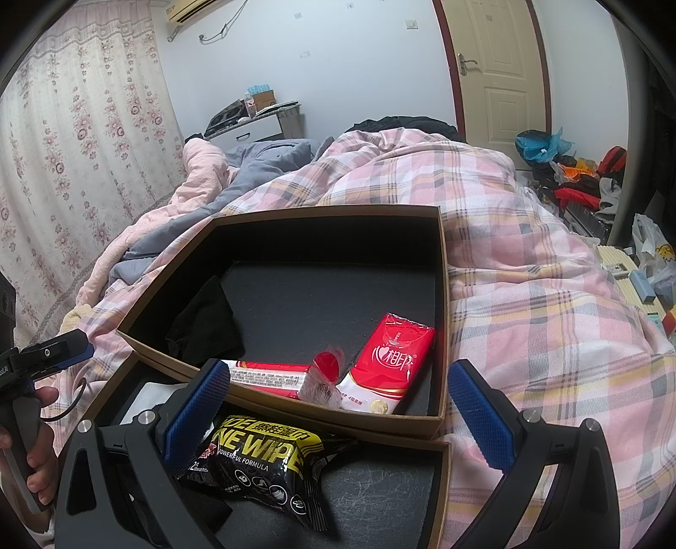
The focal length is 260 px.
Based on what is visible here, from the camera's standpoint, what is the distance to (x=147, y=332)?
0.822 ft

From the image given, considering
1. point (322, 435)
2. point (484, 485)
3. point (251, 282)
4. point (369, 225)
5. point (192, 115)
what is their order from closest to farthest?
point (484, 485) < point (322, 435) < point (369, 225) < point (251, 282) < point (192, 115)

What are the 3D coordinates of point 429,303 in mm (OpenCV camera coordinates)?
(100, 17, 265)

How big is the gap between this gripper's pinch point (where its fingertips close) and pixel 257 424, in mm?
73

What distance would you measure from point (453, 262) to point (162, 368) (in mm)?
326

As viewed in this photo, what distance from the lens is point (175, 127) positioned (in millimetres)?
1488

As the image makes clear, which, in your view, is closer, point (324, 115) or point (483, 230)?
point (483, 230)

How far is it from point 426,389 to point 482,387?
0.126 meters

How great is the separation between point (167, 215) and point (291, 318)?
443mm

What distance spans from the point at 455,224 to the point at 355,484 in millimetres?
256

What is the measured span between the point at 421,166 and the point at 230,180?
482 millimetres

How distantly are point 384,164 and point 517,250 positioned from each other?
0.245 metres

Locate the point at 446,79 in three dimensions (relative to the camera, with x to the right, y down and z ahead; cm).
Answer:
(82.1, -153.4, 132.3)

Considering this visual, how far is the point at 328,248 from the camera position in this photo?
1.092 feet

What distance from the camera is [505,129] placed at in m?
1.442

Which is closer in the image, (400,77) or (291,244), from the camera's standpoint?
(291,244)

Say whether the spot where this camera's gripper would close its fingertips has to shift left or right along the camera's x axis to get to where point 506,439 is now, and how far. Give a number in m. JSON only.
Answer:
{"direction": "right", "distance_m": 0.048}

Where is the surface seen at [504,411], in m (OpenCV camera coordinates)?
(0.053, 0.038, 0.062)

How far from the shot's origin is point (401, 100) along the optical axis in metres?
1.532

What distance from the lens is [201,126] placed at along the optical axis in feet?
5.842

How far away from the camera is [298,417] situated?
0.146 m

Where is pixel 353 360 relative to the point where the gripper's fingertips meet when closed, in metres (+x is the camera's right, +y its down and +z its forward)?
(0.016, 0.028, 0.100)

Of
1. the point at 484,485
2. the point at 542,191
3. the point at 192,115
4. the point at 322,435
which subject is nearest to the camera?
the point at 484,485

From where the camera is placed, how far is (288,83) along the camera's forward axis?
60.96 inches

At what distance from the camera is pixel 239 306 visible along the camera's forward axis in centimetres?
32.2

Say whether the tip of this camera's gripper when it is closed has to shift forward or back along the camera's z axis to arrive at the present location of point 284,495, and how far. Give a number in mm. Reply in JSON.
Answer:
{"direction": "back", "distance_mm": 21}
